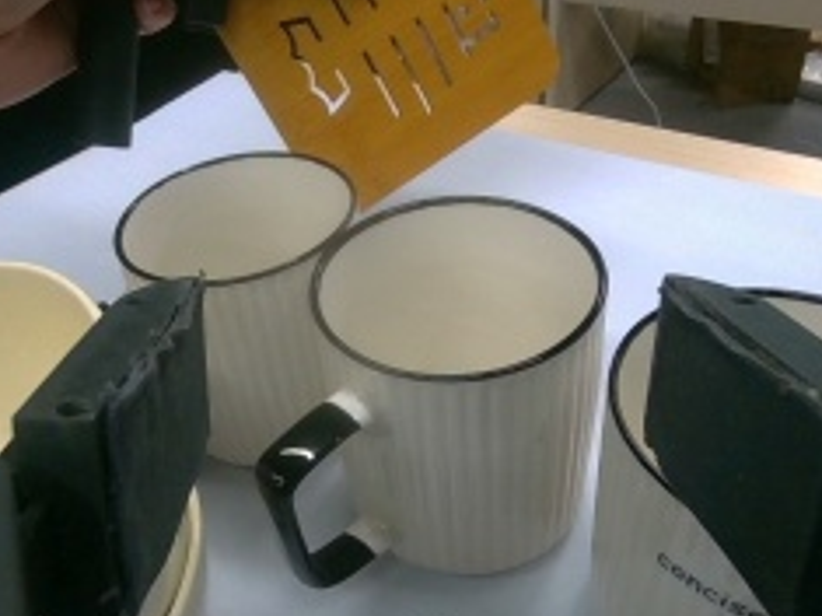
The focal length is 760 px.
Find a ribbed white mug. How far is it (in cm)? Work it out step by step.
Pixel: (459, 281)
Opposite edges: (406, 556), (467, 198)
Size in pixels = sqrt((467 - 406)^2 + (556 - 198)^2) = 363 px
Physical size ≈ 11.9 cm
Distance = focal length * physical size / size in pixels = 760 * 11.9 / 363 = 24.9 cm
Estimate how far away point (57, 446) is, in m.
0.065
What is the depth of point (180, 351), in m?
0.086
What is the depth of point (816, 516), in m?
0.068
